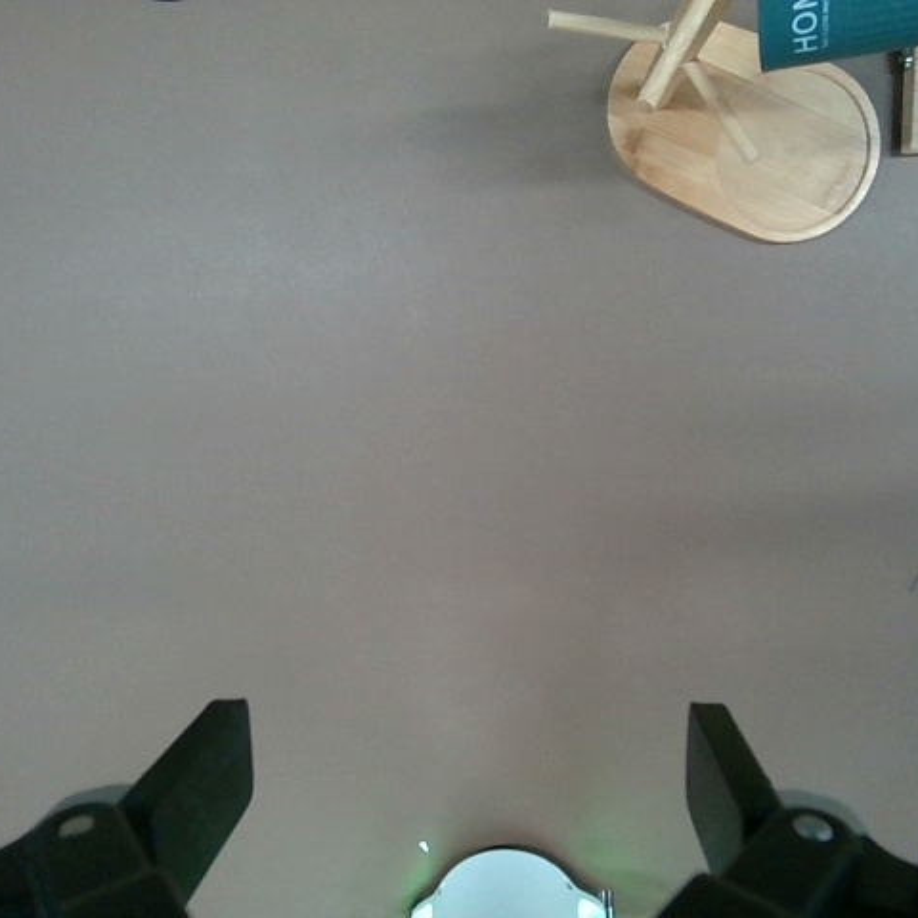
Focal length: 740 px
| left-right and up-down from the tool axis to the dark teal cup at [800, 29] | Right: 15 centimetres, up: 26 centimetres. |
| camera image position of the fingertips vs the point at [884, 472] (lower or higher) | Lower. |
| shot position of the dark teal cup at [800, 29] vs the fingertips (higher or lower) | Higher. |
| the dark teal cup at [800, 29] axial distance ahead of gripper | 22 centimetres. |
